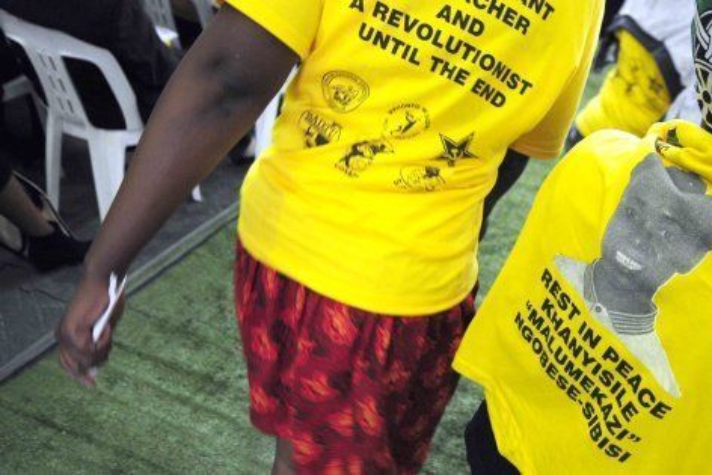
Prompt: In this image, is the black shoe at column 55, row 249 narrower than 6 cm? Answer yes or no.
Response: no

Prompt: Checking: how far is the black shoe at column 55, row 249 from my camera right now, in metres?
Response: Close to 3.060 m.

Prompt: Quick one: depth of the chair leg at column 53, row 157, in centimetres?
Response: 323.3 cm.

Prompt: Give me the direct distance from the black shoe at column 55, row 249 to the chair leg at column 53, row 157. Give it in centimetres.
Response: The distance is about 32.1 cm.

